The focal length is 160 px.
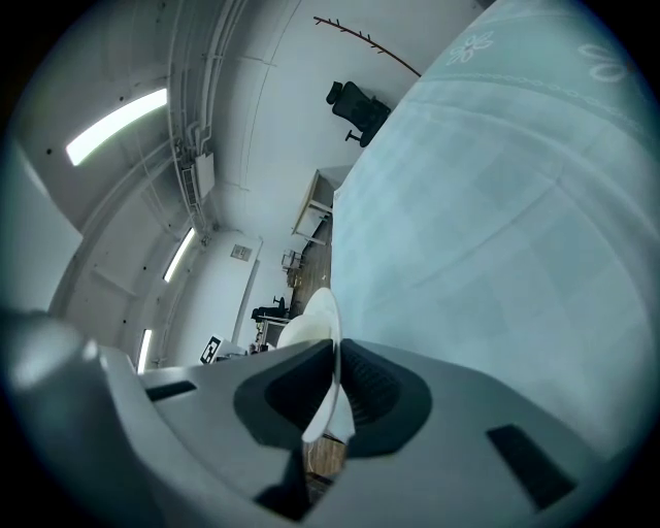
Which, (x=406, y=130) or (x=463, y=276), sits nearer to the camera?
(x=463, y=276)

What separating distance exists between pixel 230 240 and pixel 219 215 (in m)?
0.85

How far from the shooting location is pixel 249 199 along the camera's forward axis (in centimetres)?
341.7

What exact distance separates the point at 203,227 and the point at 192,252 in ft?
2.46

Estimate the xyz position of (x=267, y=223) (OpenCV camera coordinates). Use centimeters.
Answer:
(-186.2, -112.4, 404.7)

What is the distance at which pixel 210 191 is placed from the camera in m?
3.16

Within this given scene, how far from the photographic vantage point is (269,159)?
256.9 cm

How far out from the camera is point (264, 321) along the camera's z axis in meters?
3.15

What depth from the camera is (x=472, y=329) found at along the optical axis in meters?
0.10

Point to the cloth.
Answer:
(495, 227)

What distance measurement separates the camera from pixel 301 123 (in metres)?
2.01

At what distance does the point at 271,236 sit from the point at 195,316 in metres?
3.06

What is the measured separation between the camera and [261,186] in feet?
10.15

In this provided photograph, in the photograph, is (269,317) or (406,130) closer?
(406,130)

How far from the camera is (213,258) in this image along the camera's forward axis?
3800 millimetres

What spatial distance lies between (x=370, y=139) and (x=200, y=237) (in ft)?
14.84

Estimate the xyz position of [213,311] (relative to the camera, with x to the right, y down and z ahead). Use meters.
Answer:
(-3.107, 1.243, 3.324)

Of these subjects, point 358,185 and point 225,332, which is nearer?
point 358,185
